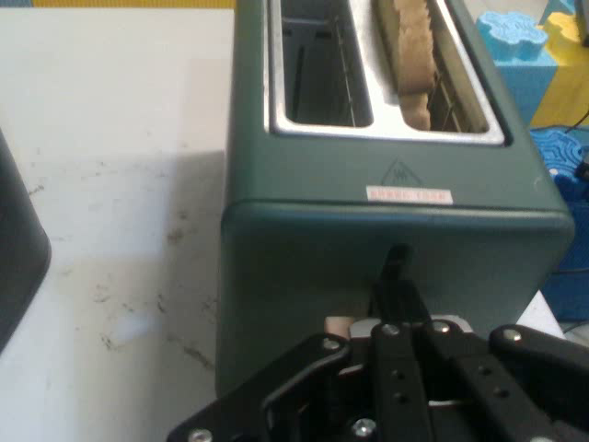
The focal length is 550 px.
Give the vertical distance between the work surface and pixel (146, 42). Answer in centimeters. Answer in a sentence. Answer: Relative to the work surface, the height of pixel (146, 42) is 0.0 centimeters.
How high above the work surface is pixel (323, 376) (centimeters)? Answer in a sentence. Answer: Pixel (323, 376) is 16.9 centimeters above the work surface.
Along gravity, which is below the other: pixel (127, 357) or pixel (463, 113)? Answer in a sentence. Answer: The one that's lower is pixel (127, 357).
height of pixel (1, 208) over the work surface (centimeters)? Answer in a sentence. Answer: Pixel (1, 208) is 7.1 centimeters above the work surface.
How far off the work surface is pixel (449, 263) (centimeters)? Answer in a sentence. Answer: Relative to the work surface, the height of pixel (449, 263) is 13.5 centimeters.
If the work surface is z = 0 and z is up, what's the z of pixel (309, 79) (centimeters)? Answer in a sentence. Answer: Measured up from the work surface, pixel (309, 79) is at 9.5 centimeters.
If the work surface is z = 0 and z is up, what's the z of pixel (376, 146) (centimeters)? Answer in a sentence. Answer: Measured up from the work surface, pixel (376, 146) is at 15.6 centimeters.
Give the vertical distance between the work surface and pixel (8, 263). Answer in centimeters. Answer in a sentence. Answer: Pixel (8, 263) is 4.1 centimeters above the work surface.
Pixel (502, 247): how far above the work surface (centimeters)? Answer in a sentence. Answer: Pixel (502, 247) is 14.4 centimeters above the work surface.
